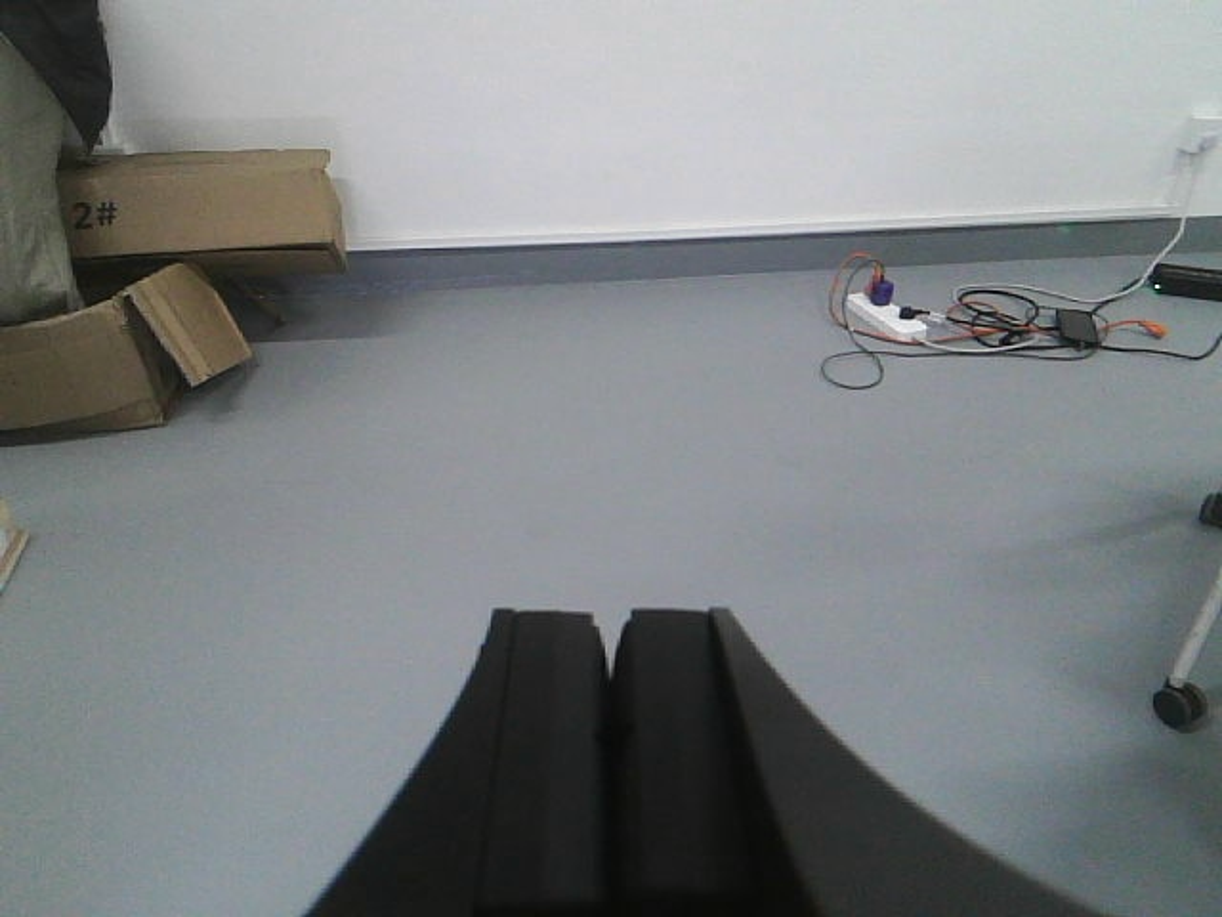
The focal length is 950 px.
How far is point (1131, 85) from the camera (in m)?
2.309
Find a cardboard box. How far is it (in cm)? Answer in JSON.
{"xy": [256, 211], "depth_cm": 189.3}
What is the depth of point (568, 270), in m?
2.368
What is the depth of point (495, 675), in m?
0.110
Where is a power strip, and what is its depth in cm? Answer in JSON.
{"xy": [884, 319], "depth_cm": 218.2}
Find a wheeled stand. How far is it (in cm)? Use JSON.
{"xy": [1180, 705], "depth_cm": 124.4}
